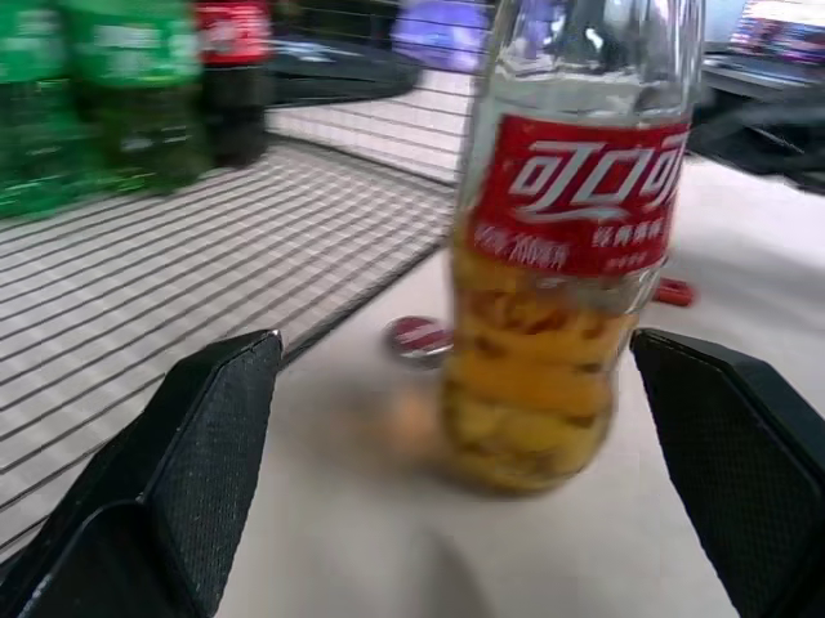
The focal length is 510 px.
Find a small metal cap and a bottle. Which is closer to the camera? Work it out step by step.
Small metal cap: pixel (419, 340), depth ~ 20.7 cm
Bottle: pixel (571, 166), depth ~ 10.8 cm
Comparison: 10.8 < 20.7
Closer: bottle
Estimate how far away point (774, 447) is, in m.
0.063
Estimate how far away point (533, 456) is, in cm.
14.4
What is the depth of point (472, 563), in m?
0.134
